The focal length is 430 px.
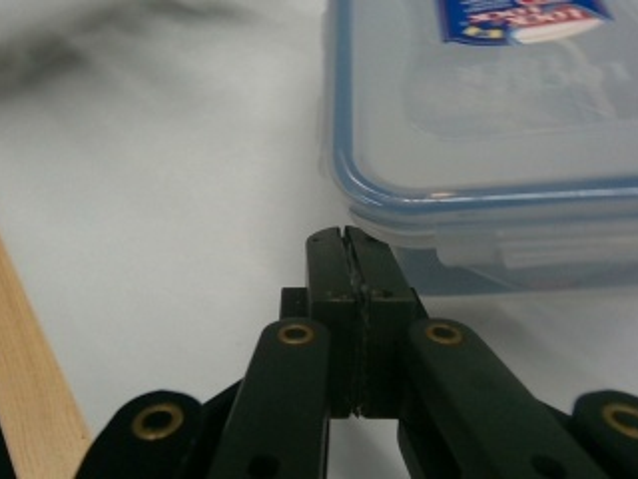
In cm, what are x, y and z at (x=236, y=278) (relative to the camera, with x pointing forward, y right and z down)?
(14.1, -2.7, 1.3)

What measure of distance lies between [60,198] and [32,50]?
0.447 feet

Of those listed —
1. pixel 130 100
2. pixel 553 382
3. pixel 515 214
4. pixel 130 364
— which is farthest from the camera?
pixel 130 100

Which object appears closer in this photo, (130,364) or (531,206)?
(531,206)

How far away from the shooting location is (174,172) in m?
0.173

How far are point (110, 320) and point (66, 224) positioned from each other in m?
0.053

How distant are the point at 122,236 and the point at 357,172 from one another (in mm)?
116

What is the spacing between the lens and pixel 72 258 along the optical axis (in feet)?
0.519

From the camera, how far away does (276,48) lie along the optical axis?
0.680 feet

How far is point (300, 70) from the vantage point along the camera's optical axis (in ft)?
0.638

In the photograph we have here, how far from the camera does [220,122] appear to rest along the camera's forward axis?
185 millimetres

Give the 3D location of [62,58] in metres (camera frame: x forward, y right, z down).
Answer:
(0.239, -0.145, -0.102)

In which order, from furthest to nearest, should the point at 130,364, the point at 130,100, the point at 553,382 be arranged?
the point at 130,100 > the point at 130,364 > the point at 553,382

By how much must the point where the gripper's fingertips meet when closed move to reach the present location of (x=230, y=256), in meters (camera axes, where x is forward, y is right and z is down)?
(0.033, -0.036, -0.001)

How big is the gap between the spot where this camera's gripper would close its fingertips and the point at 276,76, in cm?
11.7

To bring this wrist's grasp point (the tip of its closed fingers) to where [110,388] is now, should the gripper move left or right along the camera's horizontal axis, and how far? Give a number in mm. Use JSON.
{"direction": "left", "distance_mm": 68}

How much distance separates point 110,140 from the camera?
19.1 cm

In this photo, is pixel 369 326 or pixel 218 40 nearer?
pixel 369 326

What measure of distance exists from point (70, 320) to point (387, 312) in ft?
0.398

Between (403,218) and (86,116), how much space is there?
7.52 inches

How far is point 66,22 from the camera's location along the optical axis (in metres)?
0.264

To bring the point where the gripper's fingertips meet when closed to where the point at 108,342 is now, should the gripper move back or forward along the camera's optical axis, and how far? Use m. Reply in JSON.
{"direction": "forward", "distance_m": 0.024}

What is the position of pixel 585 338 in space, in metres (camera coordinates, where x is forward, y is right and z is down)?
(0.100, 0.061, 0.023)

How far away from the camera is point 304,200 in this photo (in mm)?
154

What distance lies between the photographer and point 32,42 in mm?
258

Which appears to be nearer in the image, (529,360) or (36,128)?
(529,360)

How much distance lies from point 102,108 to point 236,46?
7.2cm
